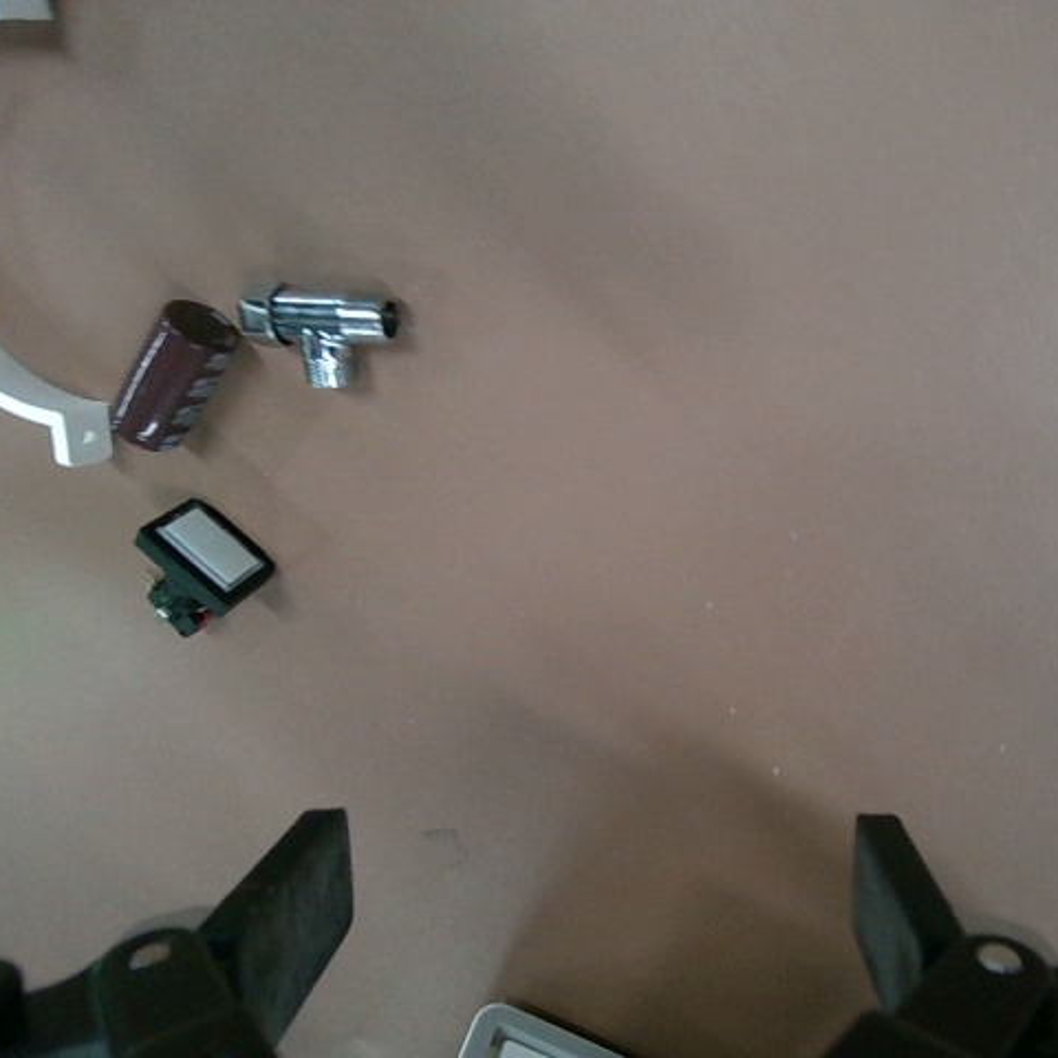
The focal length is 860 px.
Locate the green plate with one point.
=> This image doesn't seem to have a green plate in it.
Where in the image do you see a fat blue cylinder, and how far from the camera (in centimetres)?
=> I can't find the fat blue cylinder in this picture.
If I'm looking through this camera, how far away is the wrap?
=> I don't see the wrap anywhere in the frame.
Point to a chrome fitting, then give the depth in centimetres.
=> (320, 329), 32.4 cm
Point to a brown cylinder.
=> (173, 373)
